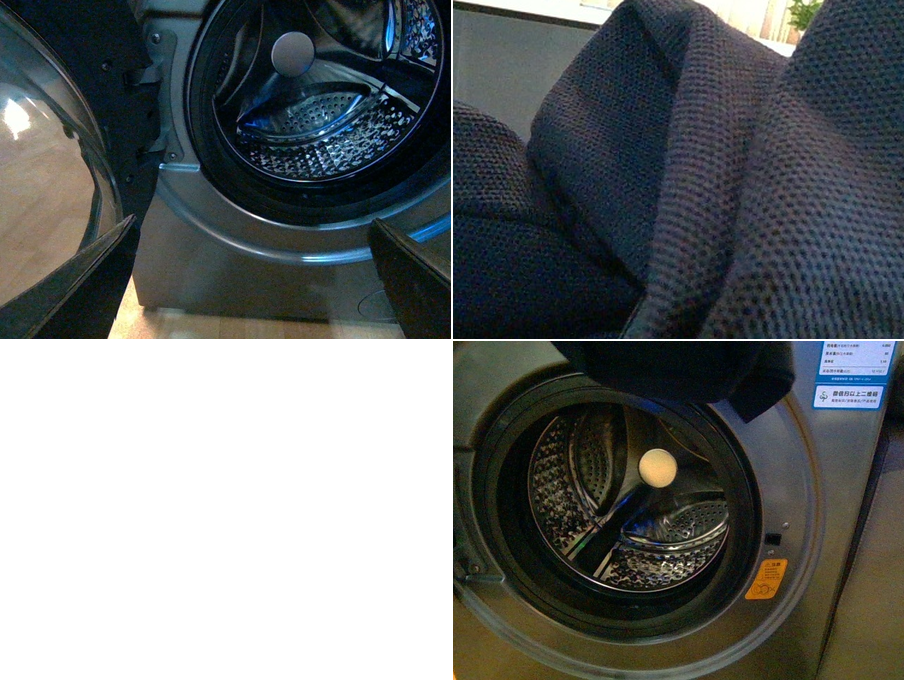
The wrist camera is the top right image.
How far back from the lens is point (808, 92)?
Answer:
2.5 inches.
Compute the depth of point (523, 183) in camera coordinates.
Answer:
3.3 inches.
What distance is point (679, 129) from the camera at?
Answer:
2.6 inches.
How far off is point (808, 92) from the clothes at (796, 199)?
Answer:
0.6 inches.
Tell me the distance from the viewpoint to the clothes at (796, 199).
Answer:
2.3 inches.
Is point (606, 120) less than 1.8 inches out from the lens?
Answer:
No.
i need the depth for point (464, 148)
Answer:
3.2 inches.
